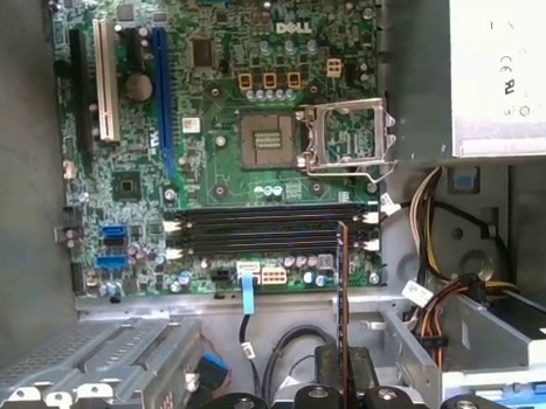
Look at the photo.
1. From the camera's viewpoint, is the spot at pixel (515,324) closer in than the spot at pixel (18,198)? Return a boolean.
true
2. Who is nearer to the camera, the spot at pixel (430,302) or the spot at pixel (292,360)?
the spot at pixel (430,302)
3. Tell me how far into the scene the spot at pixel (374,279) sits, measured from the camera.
36.1 cm
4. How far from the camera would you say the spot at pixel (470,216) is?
36.2 cm
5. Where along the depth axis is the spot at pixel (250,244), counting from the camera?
36.0 cm
